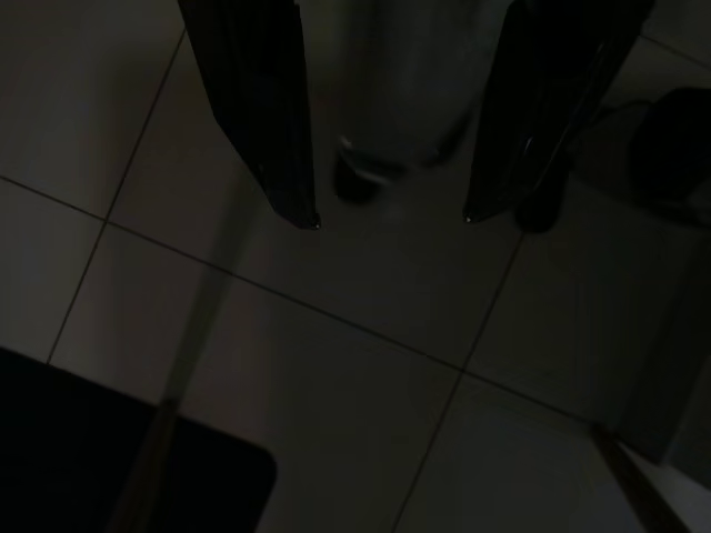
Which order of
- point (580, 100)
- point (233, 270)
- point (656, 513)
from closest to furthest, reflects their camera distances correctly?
point (580, 100)
point (656, 513)
point (233, 270)

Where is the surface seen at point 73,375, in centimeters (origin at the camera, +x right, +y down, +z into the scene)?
(-43.8, 15.9, 67.9)

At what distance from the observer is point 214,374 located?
68.8 centimetres

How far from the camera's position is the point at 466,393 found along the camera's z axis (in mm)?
706

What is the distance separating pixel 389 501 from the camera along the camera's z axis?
0.717m

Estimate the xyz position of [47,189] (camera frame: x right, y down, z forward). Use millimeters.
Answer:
(-456, -126, 646)

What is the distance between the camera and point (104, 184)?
64.9 centimetres

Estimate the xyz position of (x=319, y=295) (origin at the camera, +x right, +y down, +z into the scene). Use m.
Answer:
(-0.056, 0.034, 0.685)

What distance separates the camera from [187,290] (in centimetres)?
67.7

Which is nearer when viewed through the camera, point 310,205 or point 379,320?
point 310,205

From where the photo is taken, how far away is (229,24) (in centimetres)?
6.2

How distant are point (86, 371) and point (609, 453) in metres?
0.797

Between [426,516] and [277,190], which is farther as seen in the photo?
[426,516]

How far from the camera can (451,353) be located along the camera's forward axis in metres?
0.700

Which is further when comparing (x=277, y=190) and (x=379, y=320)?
(x=379, y=320)

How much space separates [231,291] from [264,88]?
638 millimetres

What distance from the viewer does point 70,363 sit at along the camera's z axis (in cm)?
67.5

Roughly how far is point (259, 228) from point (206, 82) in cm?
61.5

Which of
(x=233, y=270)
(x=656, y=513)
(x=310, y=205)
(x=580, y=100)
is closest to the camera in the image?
(x=580, y=100)

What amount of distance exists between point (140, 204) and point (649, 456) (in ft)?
2.751

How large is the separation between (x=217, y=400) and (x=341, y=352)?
0.210 m

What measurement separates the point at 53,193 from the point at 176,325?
26.4cm

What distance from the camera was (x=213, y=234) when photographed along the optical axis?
66.7cm
